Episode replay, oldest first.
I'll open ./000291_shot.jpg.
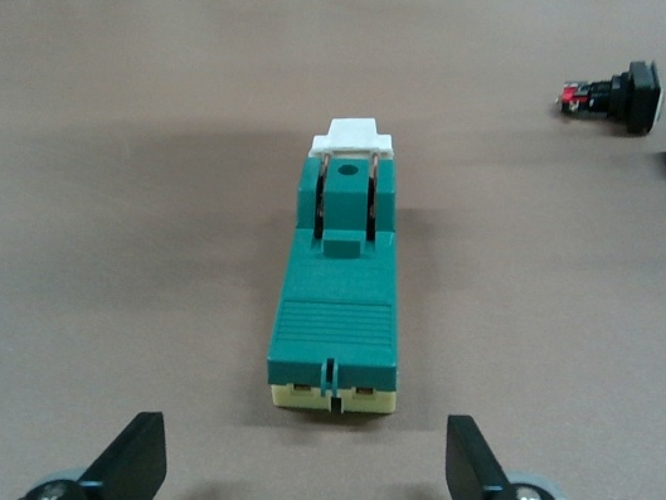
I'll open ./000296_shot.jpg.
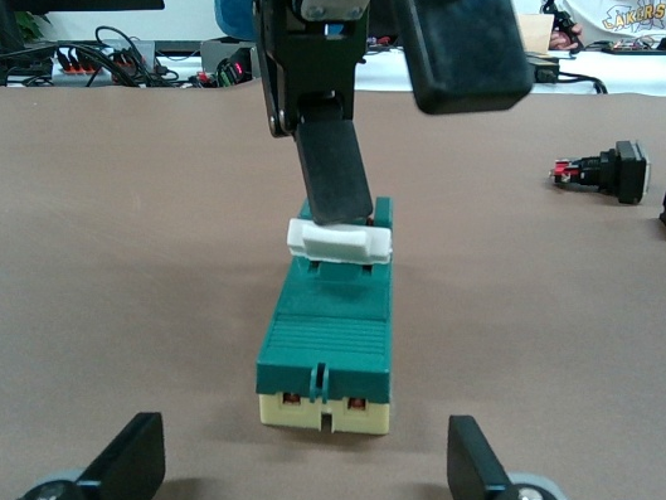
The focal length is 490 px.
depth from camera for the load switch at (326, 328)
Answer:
169 millimeters
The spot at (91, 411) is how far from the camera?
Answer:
172 millimeters
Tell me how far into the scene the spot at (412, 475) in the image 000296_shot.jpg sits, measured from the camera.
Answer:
149 millimeters
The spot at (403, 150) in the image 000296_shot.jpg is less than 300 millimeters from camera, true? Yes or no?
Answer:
no
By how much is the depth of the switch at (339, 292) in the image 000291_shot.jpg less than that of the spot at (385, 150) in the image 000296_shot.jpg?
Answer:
275 millimeters
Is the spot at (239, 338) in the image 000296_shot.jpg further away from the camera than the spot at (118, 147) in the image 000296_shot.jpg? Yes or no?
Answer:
no
